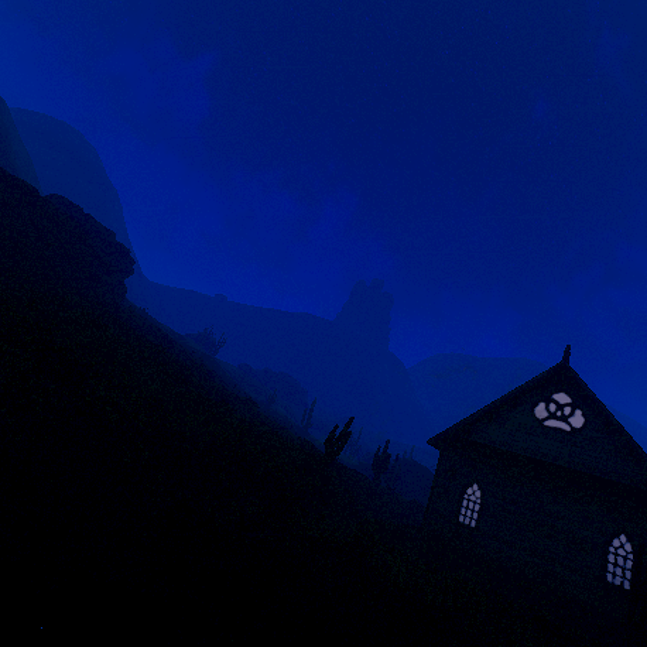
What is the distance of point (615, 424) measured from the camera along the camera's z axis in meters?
19.0

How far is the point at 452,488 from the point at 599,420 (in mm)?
7412

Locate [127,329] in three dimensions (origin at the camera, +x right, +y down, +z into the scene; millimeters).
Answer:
(-12017, 204, 28479)

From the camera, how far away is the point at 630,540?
17.9m

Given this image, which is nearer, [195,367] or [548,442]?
[548,442]

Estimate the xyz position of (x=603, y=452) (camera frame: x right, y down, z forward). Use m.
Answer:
(12.08, 5.45, 19.54)

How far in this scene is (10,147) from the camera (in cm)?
5416

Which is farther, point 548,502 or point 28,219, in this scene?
point 28,219

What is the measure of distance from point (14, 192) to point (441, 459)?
32.3 metres

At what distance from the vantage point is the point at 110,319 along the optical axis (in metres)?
28.1

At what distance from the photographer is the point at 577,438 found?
20304 mm

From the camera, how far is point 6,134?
177 feet

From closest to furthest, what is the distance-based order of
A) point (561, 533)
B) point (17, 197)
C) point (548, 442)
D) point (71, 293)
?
point (561, 533), point (548, 442), point (71, 293), point (17, 197)

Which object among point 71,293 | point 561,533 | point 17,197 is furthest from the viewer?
point 17,197

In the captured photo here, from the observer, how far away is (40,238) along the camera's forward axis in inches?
1262

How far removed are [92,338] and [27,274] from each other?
814 cm

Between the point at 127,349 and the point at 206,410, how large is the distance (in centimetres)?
528

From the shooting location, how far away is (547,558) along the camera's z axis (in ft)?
63.1

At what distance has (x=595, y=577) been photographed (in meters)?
18.2

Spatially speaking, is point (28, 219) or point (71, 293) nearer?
point (71, 293)

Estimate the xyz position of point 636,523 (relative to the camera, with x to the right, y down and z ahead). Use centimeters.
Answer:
(1232, 775, 1806)

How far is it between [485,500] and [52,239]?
32.5 meters

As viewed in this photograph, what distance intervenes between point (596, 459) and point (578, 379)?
11.2 ft
